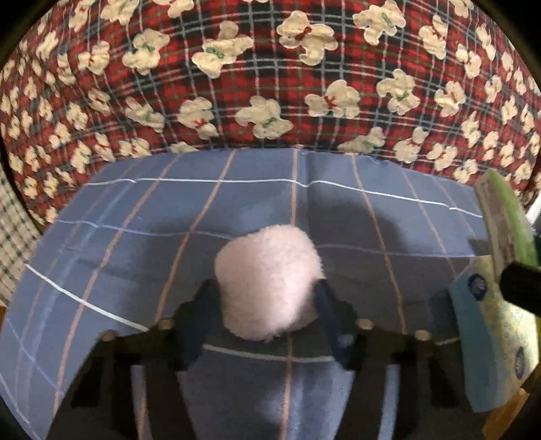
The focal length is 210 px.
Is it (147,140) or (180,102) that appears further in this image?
(147,140)

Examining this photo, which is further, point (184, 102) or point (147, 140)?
point (147, 140)

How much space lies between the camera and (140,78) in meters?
0.190

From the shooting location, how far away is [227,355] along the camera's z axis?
0.356 ft

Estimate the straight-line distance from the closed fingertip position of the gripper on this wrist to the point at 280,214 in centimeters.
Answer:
8.5

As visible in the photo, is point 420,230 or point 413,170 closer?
point 420,230

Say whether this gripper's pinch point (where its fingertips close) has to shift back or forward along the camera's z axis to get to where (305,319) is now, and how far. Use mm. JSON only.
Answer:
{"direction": "back", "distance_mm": 19}

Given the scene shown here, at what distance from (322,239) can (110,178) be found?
1.105 ft

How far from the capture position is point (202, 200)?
0.216 m

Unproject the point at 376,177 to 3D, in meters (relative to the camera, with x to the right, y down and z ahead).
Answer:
(0.154, -0.075, 0.249)

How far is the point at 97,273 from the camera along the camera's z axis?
146mm

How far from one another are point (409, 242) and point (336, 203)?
0.090m

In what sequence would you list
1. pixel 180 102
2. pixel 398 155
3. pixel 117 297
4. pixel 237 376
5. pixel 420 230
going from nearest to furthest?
pixel 237 376 → pixel 117 297 → pixel 420 230 → pixel 180 102 → pixel 398 155

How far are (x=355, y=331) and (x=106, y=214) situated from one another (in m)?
0.276

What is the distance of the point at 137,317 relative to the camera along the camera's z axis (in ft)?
0.399

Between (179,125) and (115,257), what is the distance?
0.705 feet

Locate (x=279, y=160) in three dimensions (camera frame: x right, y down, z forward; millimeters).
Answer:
(20, -96, 267)

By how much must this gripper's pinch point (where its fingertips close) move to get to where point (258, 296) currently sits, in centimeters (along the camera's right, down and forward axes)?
(-0.3, 0.0, -2.2)

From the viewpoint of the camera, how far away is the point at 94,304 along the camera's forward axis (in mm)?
125

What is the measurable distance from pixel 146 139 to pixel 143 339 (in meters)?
0.345

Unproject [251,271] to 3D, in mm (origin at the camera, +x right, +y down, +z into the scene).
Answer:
(-8, 23, 117)

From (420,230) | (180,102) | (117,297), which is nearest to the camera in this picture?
(117,297)

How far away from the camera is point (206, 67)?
0.626ft

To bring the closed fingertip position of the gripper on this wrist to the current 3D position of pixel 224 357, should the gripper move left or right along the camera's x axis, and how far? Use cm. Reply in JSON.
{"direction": "left", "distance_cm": 2.4}

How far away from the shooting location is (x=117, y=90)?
198 millimetres

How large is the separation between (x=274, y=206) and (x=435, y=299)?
18.1cm

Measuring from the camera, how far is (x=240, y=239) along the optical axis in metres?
0.140
